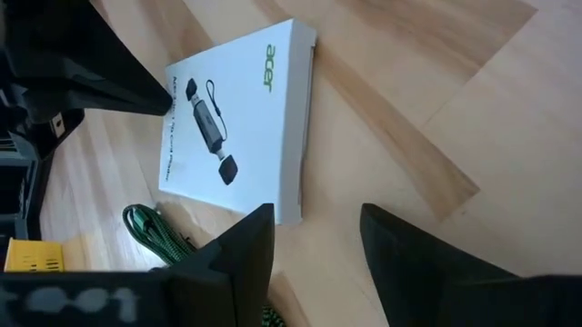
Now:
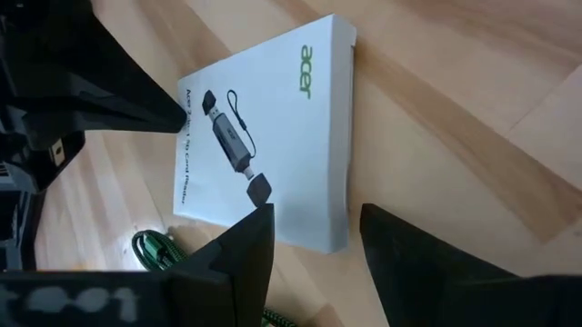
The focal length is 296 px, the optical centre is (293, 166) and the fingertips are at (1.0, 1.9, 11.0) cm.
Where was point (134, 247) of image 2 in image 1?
[124, 219]
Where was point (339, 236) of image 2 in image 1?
[290, 211]
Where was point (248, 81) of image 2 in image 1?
[224, 72]
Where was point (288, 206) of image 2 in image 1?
[250, 184]
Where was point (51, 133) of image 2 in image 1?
[50, 108]
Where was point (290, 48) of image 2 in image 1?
[257, 46]
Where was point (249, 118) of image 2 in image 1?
[223, 106]
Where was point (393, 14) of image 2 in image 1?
[344, 18]
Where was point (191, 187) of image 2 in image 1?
[174, 166]
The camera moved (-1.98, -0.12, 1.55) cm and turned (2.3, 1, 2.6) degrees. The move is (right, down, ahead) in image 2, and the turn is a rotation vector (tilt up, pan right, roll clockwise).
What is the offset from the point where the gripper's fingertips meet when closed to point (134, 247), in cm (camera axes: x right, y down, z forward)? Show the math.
Match in image 1: (124, 219)
Lens distortion: small
Without the rotation = (124, 219) rotated by (-2.3, -1, -2.6) degrees = (118, 240)
Shift in x = 118 - 134 = -16 px
Pixels from centre = 118 - 293 = -175 px
Depth = (focal length * move right - pixels from centre * move ahead) / shift = (296 * (-1.98) - (-175) * 1.55) / (-16) = (-586.08 - (-271.25)) / (-16) = -314.83 / (-16) = 19.7 cm
Right of the camera ≈ -10.7 cm
Down from the camera ≈ 5.5 cm
Offset = (right, down, depth) - fingertips = (-10.7, 5.5, 19.7) - (1.0, 1.9, 11.0) = (-11.7, 3.6, 8.7) cm
Between the fingers? no
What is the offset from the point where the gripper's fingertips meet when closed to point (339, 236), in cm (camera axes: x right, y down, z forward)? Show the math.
Match in image 1: (290, 211)
Lens distortion: small
Without the rotation = (290, 211) rotated by (-2.3, -1, -2.6) degrees = (287, 223)
Shift in x = 287 - 339 = -52 px
Pixels from centre = 287 - 293 = -6 px
Depth = (focal length * move right - pixels from centre * move ahead) / shift = (296 * (-1.98) - (-6) * 1.55) / (-52) = (-586.08 - (-9.3)) / (-52) = -576.78 / (-52) = 11.1 cm
Right of the camera = (x - centre x) * depth / focal length = (339 - 293) * 11.1 / 296 = 1.7 cm
Down from the camera = (y - centre y) * depth / focal length = (236 - 166) * 11.1 / 296 = 2.6 cm
Offset = (right, down, depth) - fingertips = (1.7, 2.6, 11.1) - (1.0, 1.9, 11.0) = (0.7, 0.7, 0.1) cm
Between the fingers? yes
